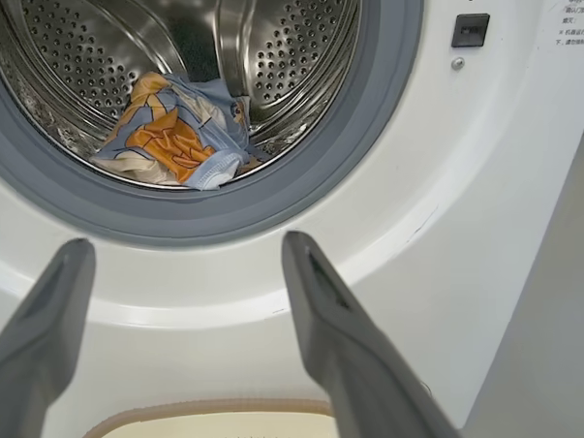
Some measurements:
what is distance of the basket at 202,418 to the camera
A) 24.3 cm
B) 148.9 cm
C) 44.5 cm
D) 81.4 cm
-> C
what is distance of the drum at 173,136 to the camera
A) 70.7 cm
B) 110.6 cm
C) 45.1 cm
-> C
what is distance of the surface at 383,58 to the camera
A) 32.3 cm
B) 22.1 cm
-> A
